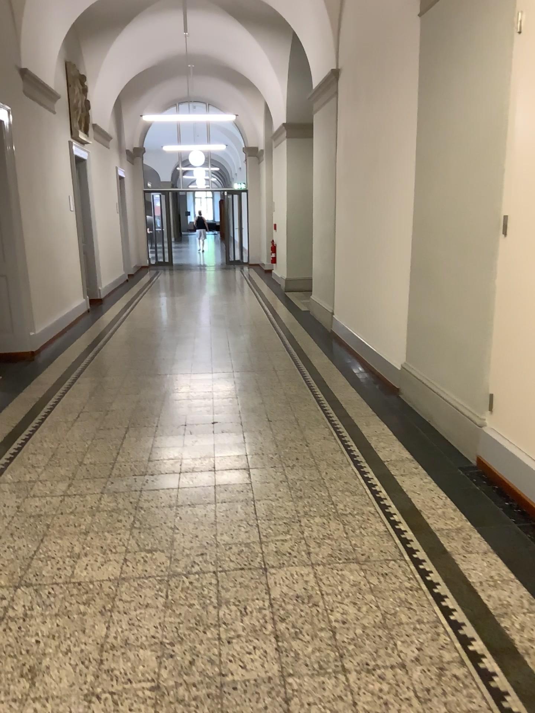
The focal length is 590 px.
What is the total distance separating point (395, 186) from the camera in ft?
15.5

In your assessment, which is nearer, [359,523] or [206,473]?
[359,523]

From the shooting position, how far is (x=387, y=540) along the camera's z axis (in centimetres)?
269

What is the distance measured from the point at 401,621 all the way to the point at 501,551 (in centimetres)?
68

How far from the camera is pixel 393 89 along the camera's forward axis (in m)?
4.62

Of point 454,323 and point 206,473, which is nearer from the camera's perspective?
point 206,473

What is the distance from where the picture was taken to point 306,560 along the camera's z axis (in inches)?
100

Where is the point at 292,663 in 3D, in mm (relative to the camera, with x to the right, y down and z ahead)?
(80, 1024, 1964)

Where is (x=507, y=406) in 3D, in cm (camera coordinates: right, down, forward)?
(129, 28, 321)

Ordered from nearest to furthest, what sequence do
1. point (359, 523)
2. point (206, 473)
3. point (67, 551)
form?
point (67, 551), point (359, 523), point (206, 473)

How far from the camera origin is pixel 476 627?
212cm

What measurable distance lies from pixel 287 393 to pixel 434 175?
2.01 meters

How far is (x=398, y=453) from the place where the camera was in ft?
12.0

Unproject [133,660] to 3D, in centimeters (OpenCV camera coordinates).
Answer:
(-45, 103, 199)

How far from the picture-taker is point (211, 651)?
202 centimetres

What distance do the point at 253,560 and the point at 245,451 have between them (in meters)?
1.21

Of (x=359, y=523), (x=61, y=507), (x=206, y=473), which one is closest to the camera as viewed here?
(x=359, y=523)

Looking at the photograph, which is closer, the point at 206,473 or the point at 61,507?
the point at 61,507

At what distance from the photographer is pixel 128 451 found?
3.73m

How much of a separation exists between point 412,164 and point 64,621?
376 centimetres

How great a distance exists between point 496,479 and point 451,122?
7.18 feet

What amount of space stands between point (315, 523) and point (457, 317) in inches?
66.3

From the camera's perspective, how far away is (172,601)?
2.28 m
